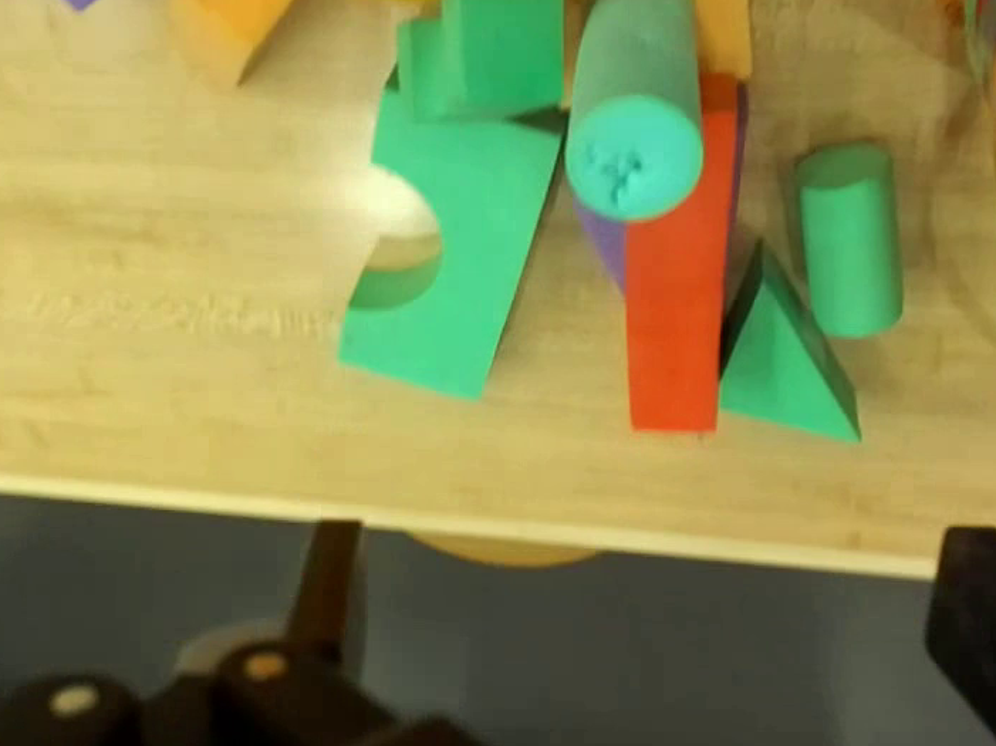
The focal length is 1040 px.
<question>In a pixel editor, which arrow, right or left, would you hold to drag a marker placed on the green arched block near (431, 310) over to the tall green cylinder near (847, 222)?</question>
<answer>right</answer>
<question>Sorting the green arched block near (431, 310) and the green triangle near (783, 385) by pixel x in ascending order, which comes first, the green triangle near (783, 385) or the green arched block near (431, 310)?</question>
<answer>the green arched block</answer>
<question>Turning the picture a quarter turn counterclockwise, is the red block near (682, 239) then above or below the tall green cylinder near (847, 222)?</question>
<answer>below</answer>
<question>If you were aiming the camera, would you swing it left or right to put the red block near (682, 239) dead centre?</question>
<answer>right</answer>
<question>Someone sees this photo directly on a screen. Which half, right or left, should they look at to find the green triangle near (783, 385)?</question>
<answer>right</answer>
